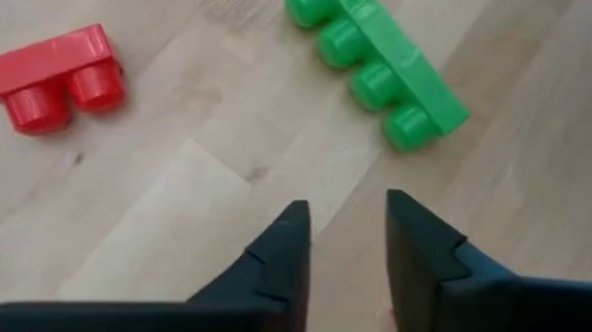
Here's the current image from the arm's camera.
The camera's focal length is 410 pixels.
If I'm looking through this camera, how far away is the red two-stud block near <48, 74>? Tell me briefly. Measured from the camera, the red two-stud block near <48, 74> is 18.0 cm away.
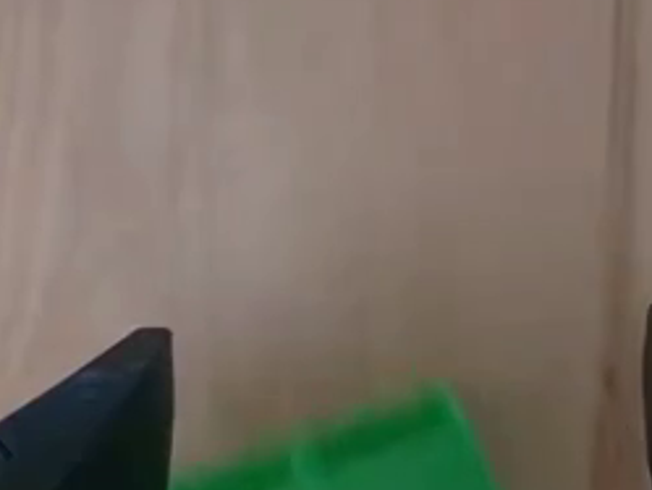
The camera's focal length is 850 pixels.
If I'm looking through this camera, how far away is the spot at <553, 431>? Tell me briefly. Measured from the camera, the spot at <553, 431> is 16.6 cm away.
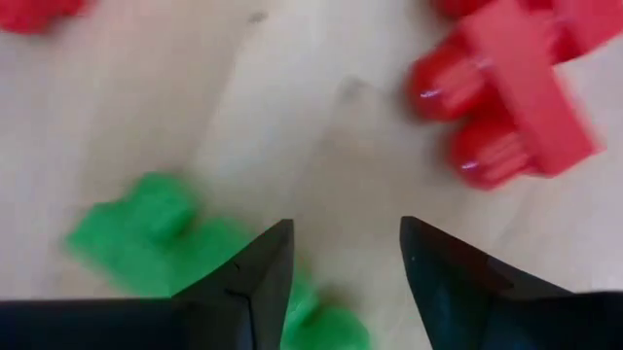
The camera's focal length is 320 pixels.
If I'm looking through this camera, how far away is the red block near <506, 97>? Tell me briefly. Measured from the camera, the red block near <506, 97> is 10.5 cm away.
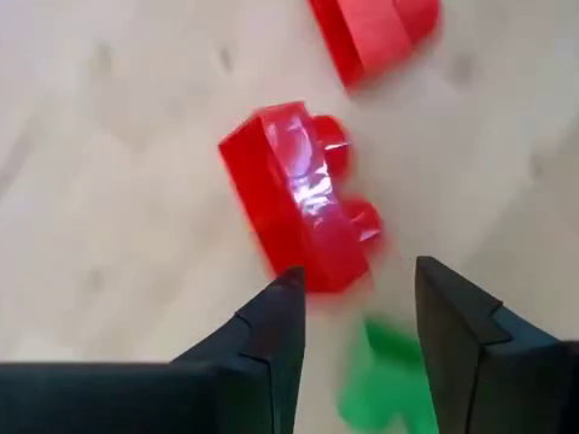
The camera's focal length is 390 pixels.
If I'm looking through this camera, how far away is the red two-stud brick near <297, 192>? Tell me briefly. Measured from the camera, the red two-stud brick near <297, 192> is 11.2 cm away.
